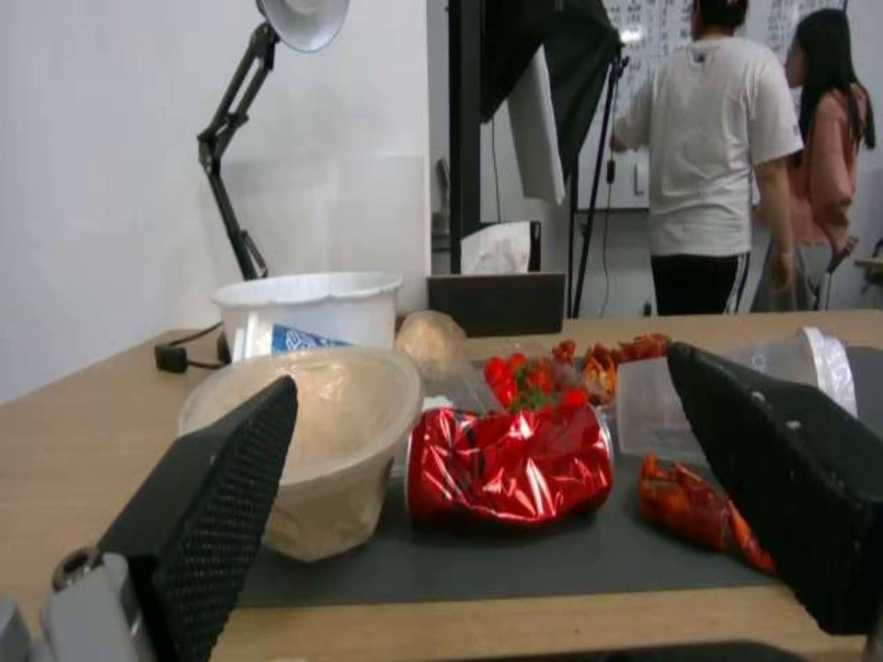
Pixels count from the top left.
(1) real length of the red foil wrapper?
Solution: Approximately 0.128 m.
